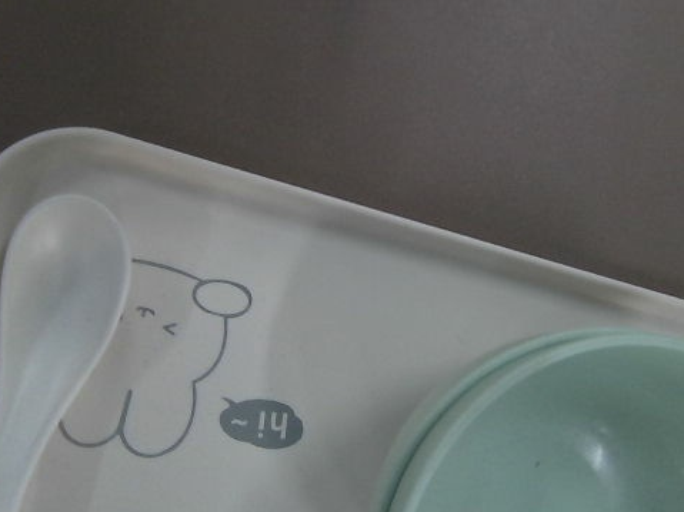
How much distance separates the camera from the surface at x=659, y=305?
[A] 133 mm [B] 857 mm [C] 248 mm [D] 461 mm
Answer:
[C]
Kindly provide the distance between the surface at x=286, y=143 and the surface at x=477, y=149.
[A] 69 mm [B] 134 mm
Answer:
[A]
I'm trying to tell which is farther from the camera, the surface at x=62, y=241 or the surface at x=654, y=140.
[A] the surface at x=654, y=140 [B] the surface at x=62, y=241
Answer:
[A]
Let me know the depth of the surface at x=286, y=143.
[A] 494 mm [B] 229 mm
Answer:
[B]
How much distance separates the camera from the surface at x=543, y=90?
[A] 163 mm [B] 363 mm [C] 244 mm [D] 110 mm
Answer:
[C]
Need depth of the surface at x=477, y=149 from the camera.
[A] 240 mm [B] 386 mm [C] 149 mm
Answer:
[A]
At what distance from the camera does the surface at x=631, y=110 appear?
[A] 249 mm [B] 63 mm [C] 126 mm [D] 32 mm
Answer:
[A]
